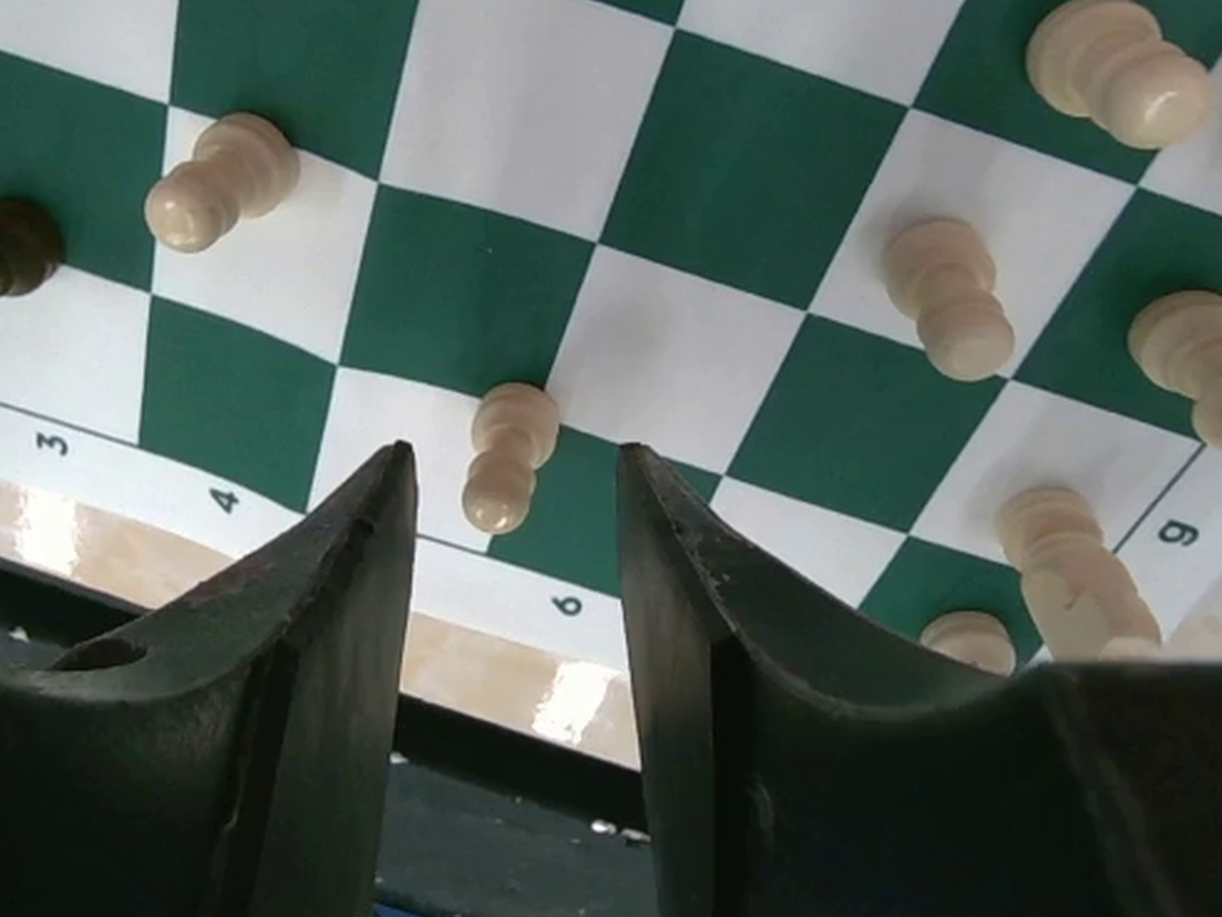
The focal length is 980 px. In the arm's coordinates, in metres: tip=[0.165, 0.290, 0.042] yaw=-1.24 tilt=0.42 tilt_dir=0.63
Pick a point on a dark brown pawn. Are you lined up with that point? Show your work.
Dark brown pawn: at (8, 249)
Going straight down, the gripper lands at: (540, 370)
Offset right in the image ≈ -0.091 m
Offset up in the image ≈ 0.023 m
Image right, in the arm's axes = (cos(yaw), sin(yaw)) = (cos(-1.24), sin(-1.24)) = (0.325, -0.946)
Image up, in the arm's axes = (-sin(yaw), cos(yaw)) = (0.946, 0.325)
Move = offset right * image right + offset up * image up = -0.091 * (0.325, -0.946) + 0.023 * (0.946, 0.325) = (-0.008, 0.094) m
Target = tip + move = (0.165, 0.290) + (-0.008, 0.094) = (0.157, 0.384) m
Length of the move = sqrt((-0.008)^2 + 0.094^2) = 0.094 m
Lined up (within 0.02 m)? 0.094 >= 0.02, so no
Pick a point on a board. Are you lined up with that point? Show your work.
Board: at (622, 23)
Going straight down, the gripper lands at: (540, 370)
Offset right in the image ≈ 0.012 m
Offset up in the image ≈ 0.062 m
Image right, in the arm's axes = (cos(yaw), sin(yaw)) = (cos(-1.24), sin(-1.24)) = (0.325, -0.946)
Image up, in the arm's axes = (-sin(yaw), cos(yaw)) = (0.946, 0.325)
Move = offset right * image right + offset up * image up = 0.012 * (0.325, -0.946) + 0.062 * (0.946, 0.325) = (0.063, 0.009) m
Target = tip + move = (0.165, 0.290) + (0.063, 0.009) = (0.228, 0.299) m
Length of the move = sqrt(0.063^2 + 0.009^2) = 0.064 m
Lined up (within 0.02 m)? 0.064 >= 0.02, so no
